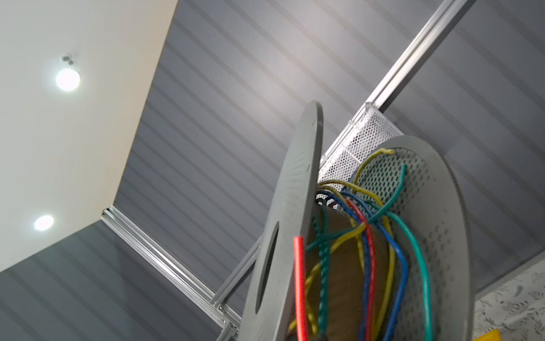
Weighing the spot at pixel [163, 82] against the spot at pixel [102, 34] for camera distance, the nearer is the spot at pixel [102, 34].
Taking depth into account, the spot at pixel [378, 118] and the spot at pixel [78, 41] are 580 millimeters apart.
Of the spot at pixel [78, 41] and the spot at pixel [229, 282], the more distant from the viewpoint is the spot at pixel [229, 282].
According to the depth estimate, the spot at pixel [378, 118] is 552 millimeters from the camera.
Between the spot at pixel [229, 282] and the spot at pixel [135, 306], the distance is 277 millimeters.
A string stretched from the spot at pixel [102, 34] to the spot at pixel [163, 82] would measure 187 millimeters.
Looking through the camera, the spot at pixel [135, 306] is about 910 millimeters away.
